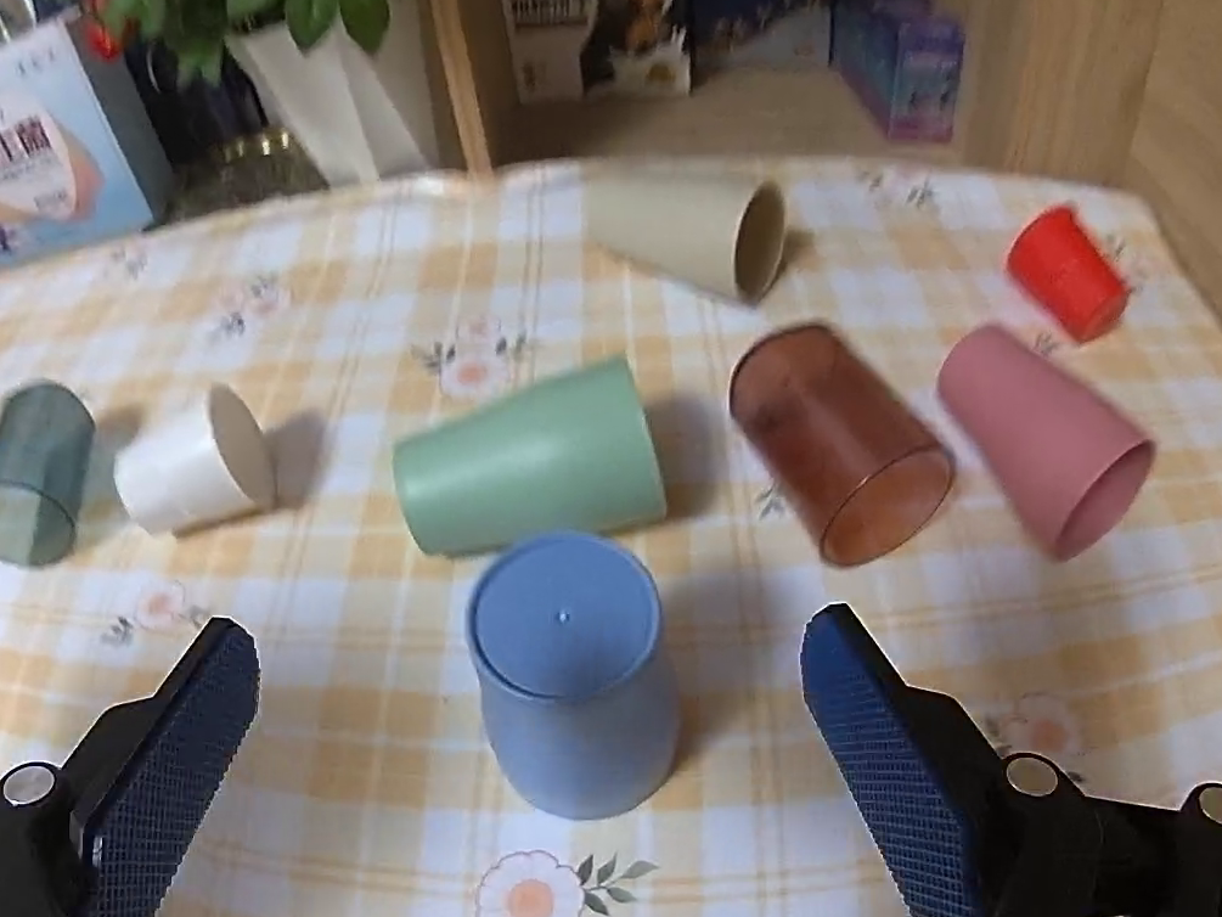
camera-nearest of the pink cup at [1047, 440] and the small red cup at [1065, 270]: pink cup
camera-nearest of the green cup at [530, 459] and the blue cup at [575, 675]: blue cup
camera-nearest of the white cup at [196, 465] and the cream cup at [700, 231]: white cup
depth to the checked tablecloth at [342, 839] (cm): 25.3
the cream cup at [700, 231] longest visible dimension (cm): 12.3
